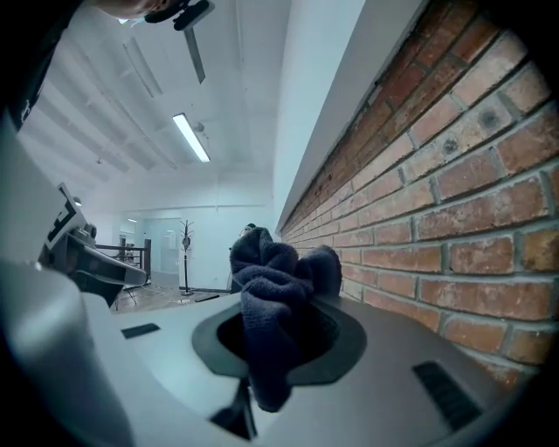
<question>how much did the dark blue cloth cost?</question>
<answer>i can't tell its price from a photo.</answer>
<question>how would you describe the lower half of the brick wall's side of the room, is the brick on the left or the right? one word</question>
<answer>right</answer>
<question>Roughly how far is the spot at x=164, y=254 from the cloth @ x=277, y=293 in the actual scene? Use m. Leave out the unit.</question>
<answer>4.51</answer>
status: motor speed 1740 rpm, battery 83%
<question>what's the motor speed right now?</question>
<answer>1740 rpm</answer>
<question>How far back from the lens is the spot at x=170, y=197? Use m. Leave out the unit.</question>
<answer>3.08</answer>
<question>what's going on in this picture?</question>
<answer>a wide-angle view of a bright indoor space with a white ceiling and a brick wall, with a dark blue cloth bunched up in a dark-rimmed opening in a pale surface.</answer>
